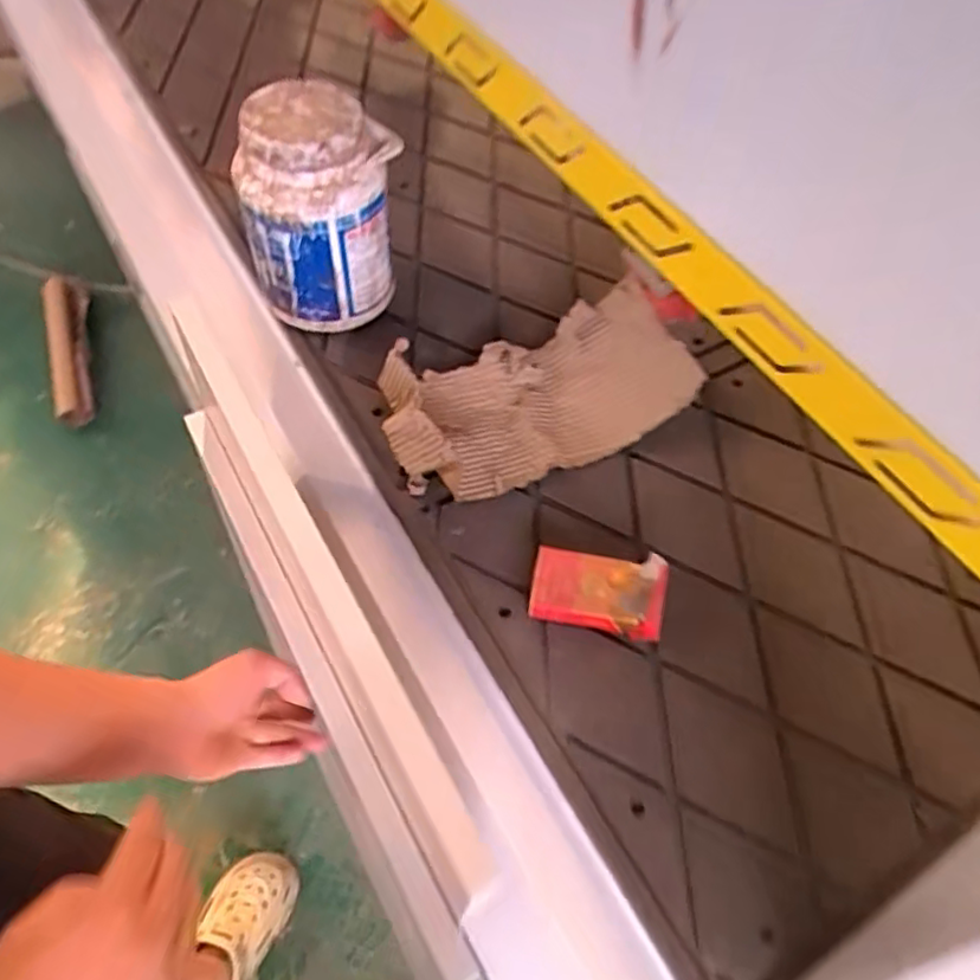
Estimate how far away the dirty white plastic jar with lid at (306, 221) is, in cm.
69.0
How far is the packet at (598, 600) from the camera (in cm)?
60.8
